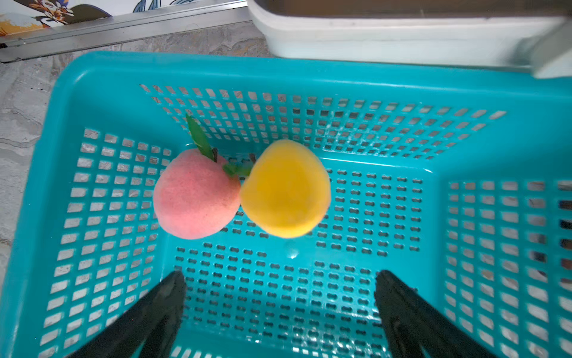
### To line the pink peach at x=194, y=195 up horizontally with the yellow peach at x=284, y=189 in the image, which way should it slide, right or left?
right

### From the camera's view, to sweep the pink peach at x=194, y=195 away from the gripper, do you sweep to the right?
no

